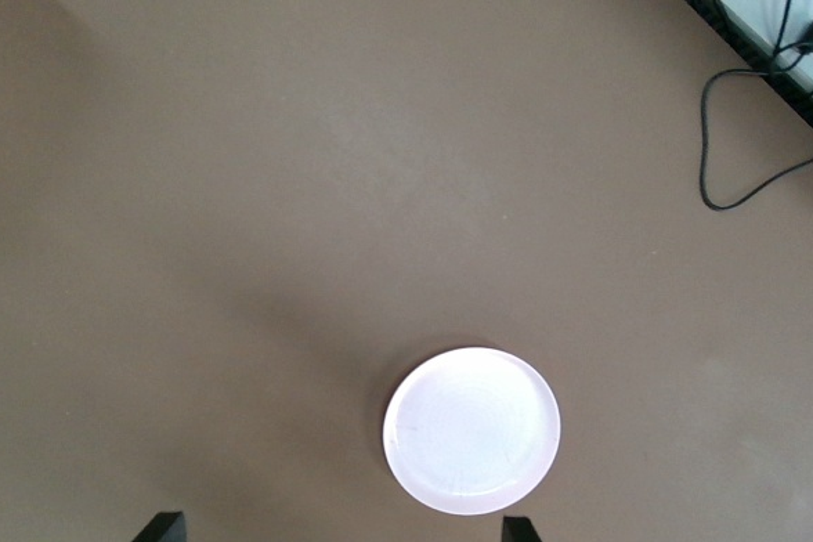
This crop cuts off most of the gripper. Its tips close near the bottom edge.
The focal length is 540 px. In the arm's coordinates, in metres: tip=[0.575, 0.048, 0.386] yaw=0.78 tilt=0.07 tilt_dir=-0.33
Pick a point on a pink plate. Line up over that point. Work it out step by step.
Pink plate: pixel (472, 429)
Spot straight below the gripper: (358, 324)
Error right in the picture ≈ 0.119 m
Error up in the picture ≈ -0.115 m
Picture right, in the arm's axes = (cos(yaw), sin(yaw)) = (cos(0.78), sin(0.78)) = (0.711, 0.703)
Picture up, in the arm's axes = (-sin(yaw), cos(yaw)) = (-0.703, 0.711)
Move = error right × picture right + error up × picture up = 0.119 × (0.711, 0.703) + (-0.115) × (-0.703, 0.711) = (0.165, 0.002) m
Target = tip + move = (0.575, 0.048) + (0.165, 0.002) = (0.740, 0.050) m
Distance to move = √(0.165² + 0.002²) = 0.165 m
Lined up to begin with (within 0.02 m)? 0.165 ≥ 0.02, so no
